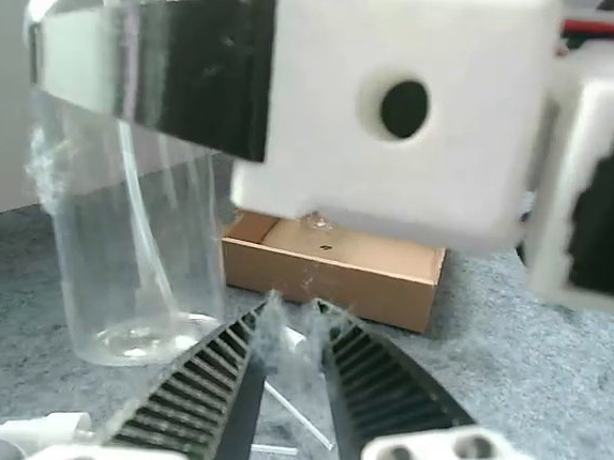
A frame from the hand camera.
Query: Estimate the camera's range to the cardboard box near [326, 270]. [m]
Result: 0.322 m
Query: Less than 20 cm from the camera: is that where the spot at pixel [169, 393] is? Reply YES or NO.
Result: YES
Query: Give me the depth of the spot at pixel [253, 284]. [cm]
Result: 34.5 cm
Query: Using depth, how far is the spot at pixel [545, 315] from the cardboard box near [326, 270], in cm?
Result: 18.2 cm
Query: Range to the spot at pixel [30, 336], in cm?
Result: 30.9 cm
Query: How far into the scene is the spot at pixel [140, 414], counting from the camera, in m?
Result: 0.090 m
